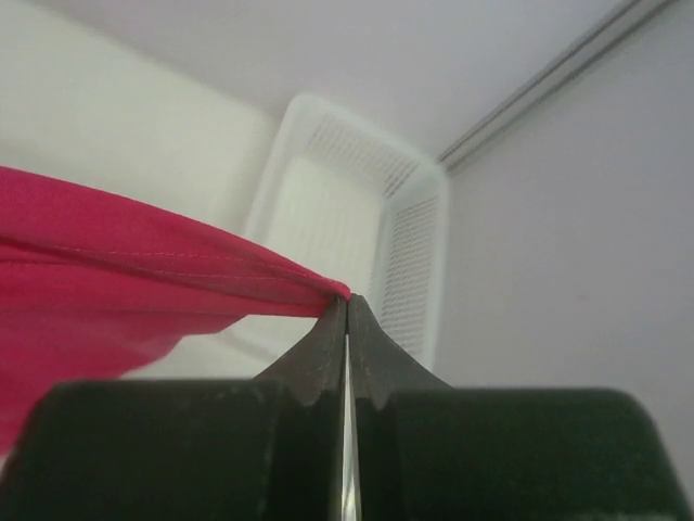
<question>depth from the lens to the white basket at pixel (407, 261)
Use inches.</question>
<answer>26.2 inches.</answer>
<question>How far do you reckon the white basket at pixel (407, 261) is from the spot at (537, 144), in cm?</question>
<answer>24.5 centimetres.</answer>
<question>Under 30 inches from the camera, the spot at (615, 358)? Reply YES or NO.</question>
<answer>YES.</answer>
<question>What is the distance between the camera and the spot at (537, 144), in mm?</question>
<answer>541 millimetres.</answer>
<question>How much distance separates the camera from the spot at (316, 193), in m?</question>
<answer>0.723 metres.</answer>
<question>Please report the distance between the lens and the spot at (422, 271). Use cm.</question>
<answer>62.3 centimetres.</answer>
